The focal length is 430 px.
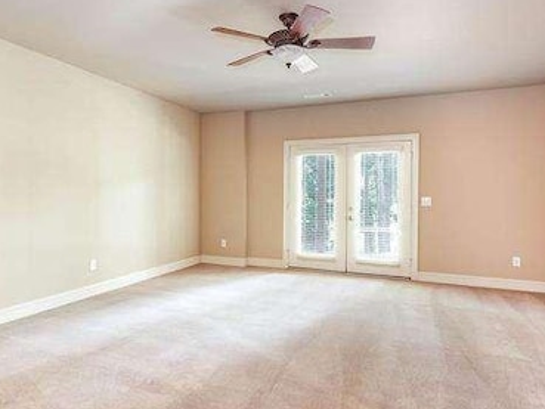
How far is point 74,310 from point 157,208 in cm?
233

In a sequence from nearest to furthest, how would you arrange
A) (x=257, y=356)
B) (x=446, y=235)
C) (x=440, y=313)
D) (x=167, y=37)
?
(x=257, y=356) → (x=167, y=37) → (x=440, y=313) → (x=446, y=235)

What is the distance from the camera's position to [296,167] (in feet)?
23.6

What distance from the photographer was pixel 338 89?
19.8ft

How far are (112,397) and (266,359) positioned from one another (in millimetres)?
1181

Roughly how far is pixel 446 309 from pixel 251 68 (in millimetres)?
3474

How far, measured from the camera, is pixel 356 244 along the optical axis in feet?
22.5

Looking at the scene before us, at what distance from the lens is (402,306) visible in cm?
500

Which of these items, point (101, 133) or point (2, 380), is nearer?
point (2, 380)

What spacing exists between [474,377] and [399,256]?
3.62m

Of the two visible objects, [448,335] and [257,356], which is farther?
[448,335]

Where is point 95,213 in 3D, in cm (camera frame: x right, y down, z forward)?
(-224, 11, 511)

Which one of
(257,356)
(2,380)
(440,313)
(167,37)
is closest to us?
(2,380)

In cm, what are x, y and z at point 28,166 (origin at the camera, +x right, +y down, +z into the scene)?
(-253, -40, 415)

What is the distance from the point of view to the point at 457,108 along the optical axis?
20.9 ft

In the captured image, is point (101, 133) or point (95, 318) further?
point (101, 133)

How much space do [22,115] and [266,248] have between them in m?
4.41

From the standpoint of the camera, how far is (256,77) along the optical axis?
5.33 meters

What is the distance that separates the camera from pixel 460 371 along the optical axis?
10.4 feet

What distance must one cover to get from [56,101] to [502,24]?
14.4ft

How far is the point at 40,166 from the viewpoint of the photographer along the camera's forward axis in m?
4.30

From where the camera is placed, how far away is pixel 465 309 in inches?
195

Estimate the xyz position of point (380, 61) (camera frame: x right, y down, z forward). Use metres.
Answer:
(1.14, -1.55, 4.84)
